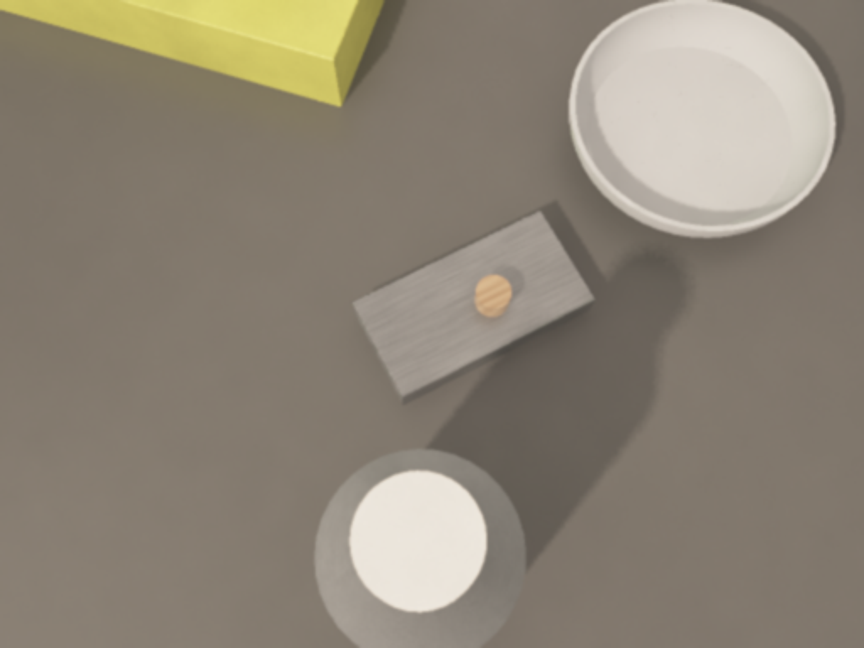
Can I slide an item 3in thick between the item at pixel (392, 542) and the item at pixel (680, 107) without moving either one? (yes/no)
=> yes
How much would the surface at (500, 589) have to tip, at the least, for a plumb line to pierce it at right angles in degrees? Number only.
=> 62
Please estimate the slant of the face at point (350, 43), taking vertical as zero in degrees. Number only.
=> 1
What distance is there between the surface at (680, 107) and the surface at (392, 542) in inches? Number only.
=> 10
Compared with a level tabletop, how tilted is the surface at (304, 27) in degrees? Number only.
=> 0
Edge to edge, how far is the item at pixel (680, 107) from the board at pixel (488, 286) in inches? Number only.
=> 1
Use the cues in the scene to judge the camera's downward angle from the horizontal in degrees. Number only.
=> 72
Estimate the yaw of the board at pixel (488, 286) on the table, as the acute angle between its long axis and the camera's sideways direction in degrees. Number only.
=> 28
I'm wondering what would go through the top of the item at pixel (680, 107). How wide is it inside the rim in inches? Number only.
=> 4
